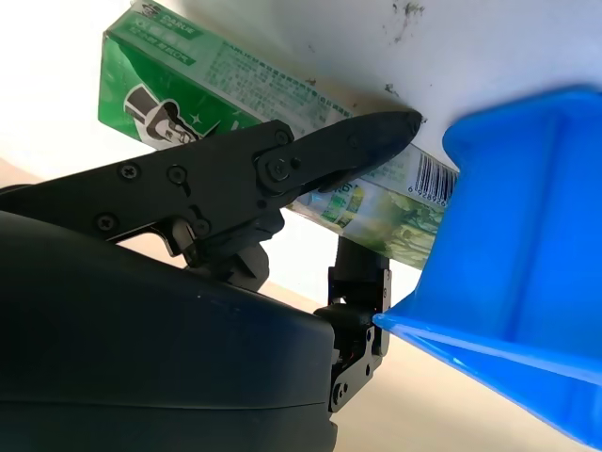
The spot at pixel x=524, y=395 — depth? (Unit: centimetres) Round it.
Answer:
14 cm.
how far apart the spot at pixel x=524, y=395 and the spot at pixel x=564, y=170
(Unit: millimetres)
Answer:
95 mm.
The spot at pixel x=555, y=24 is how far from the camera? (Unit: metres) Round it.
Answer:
0.08 m.
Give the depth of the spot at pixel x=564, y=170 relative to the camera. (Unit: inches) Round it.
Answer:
3 in.
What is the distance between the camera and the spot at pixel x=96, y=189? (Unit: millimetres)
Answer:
69 mm.
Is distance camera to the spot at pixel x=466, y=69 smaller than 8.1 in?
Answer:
Yes.
